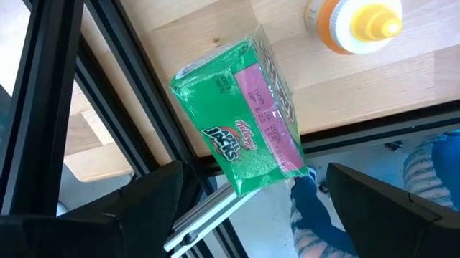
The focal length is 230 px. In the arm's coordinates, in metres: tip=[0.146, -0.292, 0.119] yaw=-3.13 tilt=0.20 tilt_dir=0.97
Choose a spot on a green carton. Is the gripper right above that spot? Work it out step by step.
Green carton: pixel (241, 122)
Going straight down, the gripper lands at: (254, 165)
Gap right in the picture ≈ -0.007 m
Gap up in the picture ≈ 0.023 m
Picture right, in the arm's axes = (cos(yaw), sin(yaw)) = (cos(-3.13), sin(-3.13)) = (-1.000, -0.012)
Picture up, in the arm's axes = (-sin(yaw), cos(yaw)) = (0.012, -1.000)
Move = gap right · picture right + gap up · picture up = -0.007 · (-1.000, -0.012) + 0.023 · (0.012, -1.000) = (0.007, -0.023) m
New position = tip + move = (0.146, -0.292) + (0.007, -0.023) = (0.153, -0.315) m
Length of the move = √(0.007² + (-0.023)²) = 0.024 m
Lined up (within 0.02 m)? 0.024 ≥ 0.02, so no
